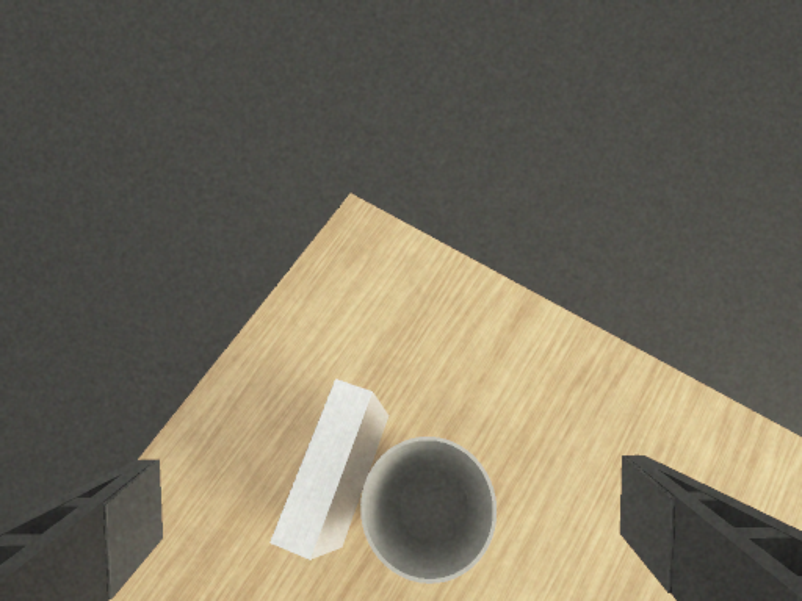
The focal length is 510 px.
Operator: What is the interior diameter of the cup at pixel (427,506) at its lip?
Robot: 3.4 inches
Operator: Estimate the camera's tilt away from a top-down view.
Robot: 23 deg
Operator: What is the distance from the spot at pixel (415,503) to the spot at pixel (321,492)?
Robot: 5.2 inches
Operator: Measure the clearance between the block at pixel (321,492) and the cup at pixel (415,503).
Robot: 0.9 inches
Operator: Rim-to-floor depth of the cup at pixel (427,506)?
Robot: 5.5 inches
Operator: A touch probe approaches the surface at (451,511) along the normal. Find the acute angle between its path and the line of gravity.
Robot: 0 deg
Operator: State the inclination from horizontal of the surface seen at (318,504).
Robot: 1 deg
